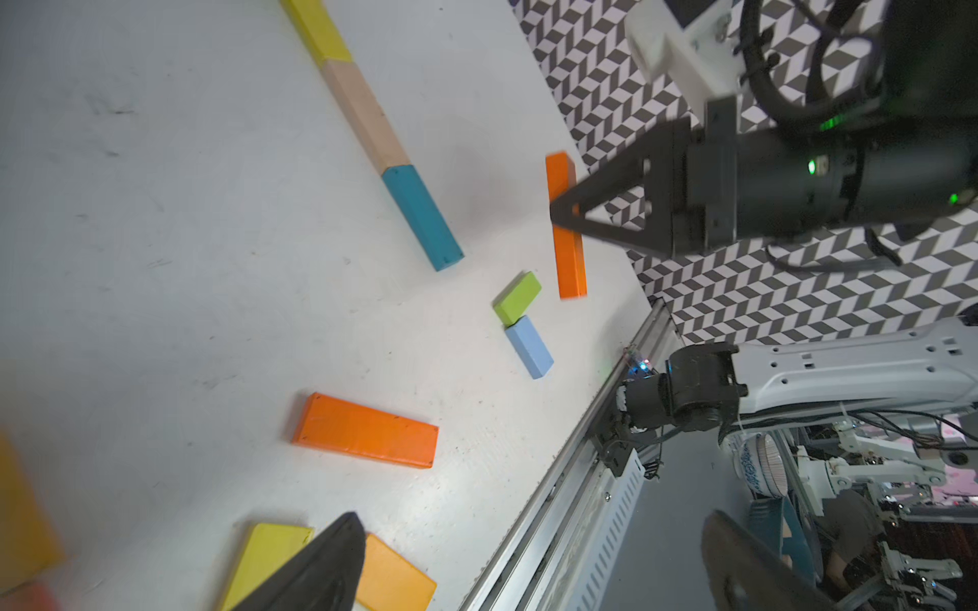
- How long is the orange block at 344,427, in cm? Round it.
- 9 cm.
